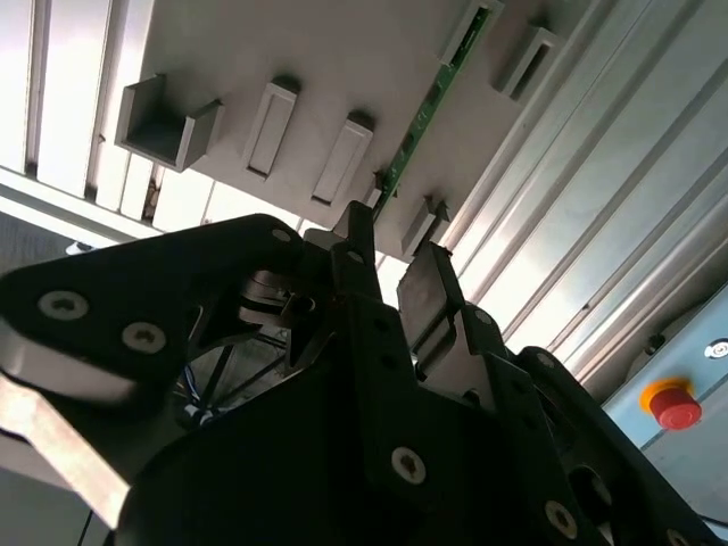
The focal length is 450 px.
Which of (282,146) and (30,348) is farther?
(282,146)

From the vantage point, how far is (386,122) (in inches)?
10.41

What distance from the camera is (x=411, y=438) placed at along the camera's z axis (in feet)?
0.230

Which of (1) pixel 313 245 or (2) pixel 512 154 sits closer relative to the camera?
(1) pixel 313 245

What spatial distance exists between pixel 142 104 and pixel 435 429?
244 mm

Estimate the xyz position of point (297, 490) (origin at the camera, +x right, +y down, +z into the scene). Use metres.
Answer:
(-0.009, 0.031, 0.062)

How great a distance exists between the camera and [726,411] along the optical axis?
33.6 centimetres

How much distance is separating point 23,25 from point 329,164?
0.621ft

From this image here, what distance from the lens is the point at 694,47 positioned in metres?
0.242

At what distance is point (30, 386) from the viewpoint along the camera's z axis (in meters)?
0.065

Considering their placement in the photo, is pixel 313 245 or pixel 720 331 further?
pixel 720 331

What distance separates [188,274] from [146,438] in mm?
31

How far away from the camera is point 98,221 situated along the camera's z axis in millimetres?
318

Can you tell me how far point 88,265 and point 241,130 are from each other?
213 millimetres

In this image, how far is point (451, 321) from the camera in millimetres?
126

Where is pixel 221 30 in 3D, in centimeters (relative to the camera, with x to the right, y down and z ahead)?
(-7.7, -13.1, 24.4)

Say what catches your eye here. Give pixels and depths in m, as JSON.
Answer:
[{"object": "red stop button", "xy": [668, 404], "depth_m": 0.305}, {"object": "ram", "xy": [427, 107], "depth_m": 0.252}]

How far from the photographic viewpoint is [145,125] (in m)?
0.255
